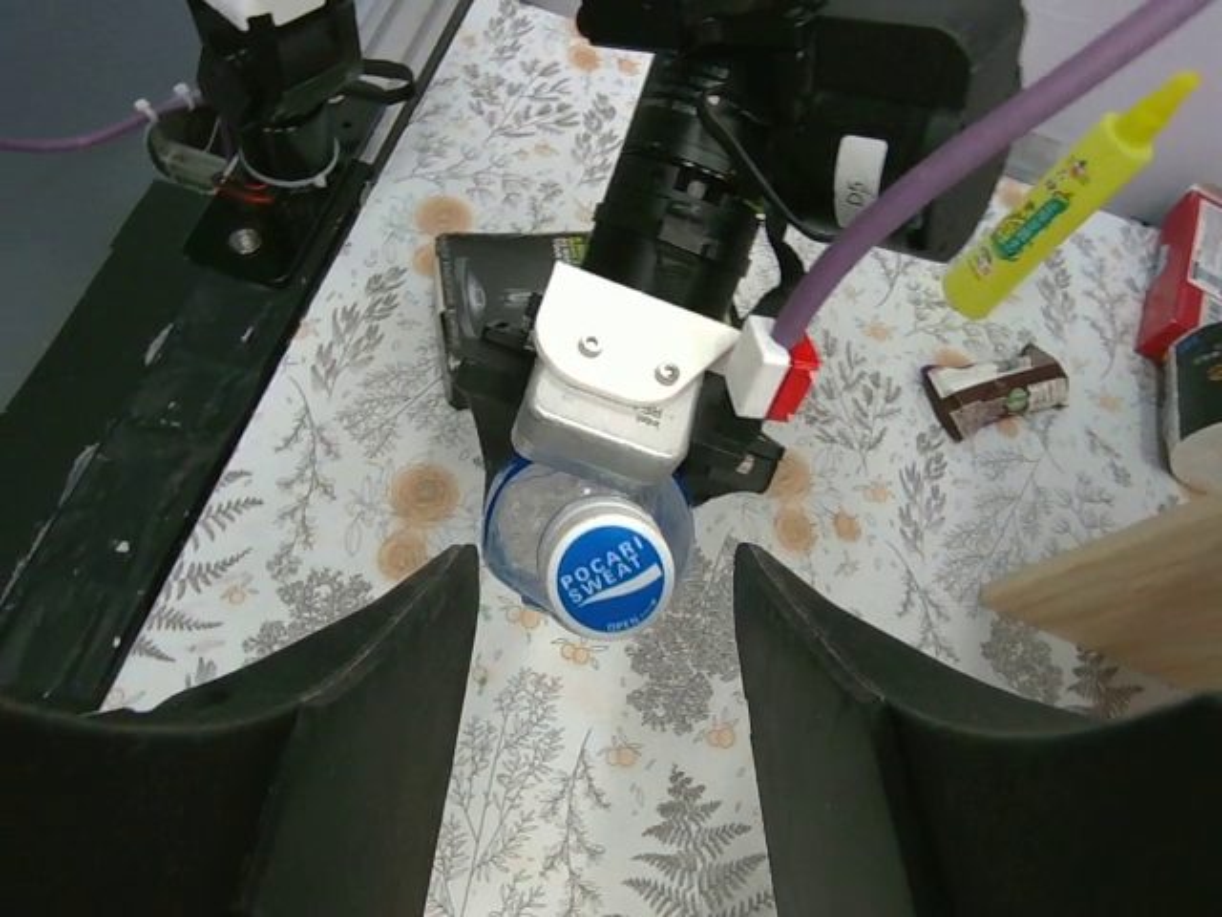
Taking error as where the robot ended minus where it should be, in image x increasing rightward: if it should be at the bottle located at <1110, 157> but ended at the blue-topped white cap located at <604, 554>, is the error negative or positive? Negative
Would pulling the bottle located at <1110, 157> to the left bring it closer to the centre of the photo? Yes
Scanning the photo from top to bottom, do you reach the blue-topped white cap located at <604, 554> after the bottle located at <1110, 157>? Yes
If the two were slid sideways, each keeping its distance from the camera, until they overlapped in the picture, which of the blue-topped white cap located at <604, 554> or the bottle located at <1110, 157> would be partly hidden? The bottle
